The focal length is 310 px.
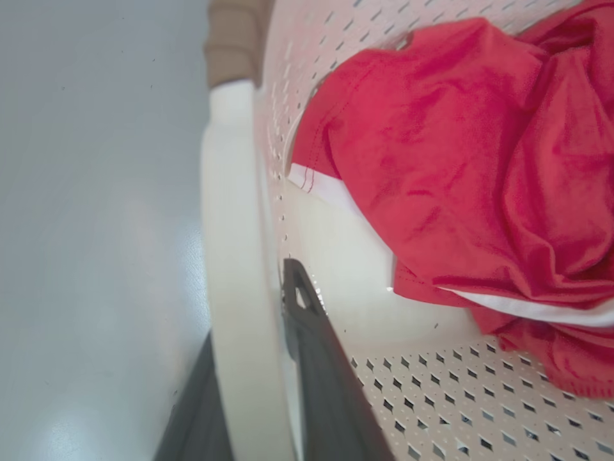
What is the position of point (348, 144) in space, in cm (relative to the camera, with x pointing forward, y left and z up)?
(15.6, -2.0, 4.3)

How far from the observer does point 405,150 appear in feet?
0.546

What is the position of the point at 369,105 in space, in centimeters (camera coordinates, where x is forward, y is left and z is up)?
(15.5, -3.0, 6.2)

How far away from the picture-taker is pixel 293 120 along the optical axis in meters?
0.153

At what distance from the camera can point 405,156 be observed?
0.548ft

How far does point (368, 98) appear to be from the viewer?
0.154m

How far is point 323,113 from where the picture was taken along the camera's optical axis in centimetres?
15.1

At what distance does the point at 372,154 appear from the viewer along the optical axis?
0.161 meters

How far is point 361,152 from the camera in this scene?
15.9 cm

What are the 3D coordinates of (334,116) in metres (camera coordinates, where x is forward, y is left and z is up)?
(0.151, -0.013, 0.056)

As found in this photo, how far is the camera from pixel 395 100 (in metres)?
0.161

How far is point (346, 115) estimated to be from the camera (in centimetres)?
15.1
